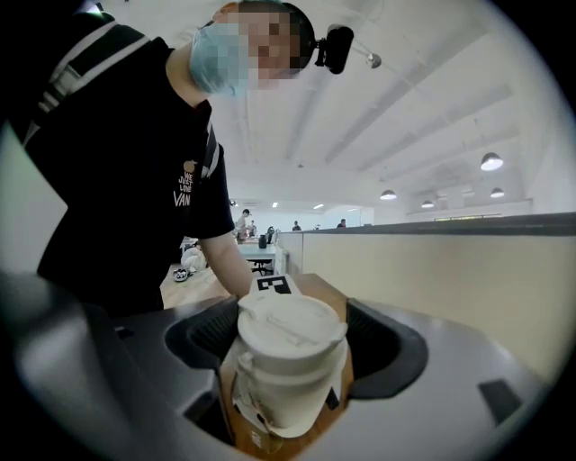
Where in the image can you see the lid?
[289,329]

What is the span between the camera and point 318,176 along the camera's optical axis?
15.475 feet

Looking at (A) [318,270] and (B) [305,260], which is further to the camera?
(B) [305,260]

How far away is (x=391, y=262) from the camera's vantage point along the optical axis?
321 mm

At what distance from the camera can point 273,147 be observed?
367.9 cm

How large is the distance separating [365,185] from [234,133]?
495.1 cm

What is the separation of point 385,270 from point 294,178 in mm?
4715

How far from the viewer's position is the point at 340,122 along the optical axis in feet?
8.728

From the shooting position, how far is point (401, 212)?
16.690 ft

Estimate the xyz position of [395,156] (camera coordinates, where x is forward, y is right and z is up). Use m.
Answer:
(3.221, 3.217, 2.290)

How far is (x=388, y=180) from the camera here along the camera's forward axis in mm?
4653

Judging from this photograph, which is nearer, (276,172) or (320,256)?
(320,256)

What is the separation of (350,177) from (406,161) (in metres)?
2.097

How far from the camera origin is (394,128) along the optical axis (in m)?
2.358

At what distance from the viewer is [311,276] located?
80.7 centimetres

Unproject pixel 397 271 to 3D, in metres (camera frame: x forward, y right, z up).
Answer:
(0.299, 0.285, -0.108)

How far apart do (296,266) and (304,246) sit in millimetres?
311

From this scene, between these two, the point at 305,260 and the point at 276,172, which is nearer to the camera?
the point at 305,260
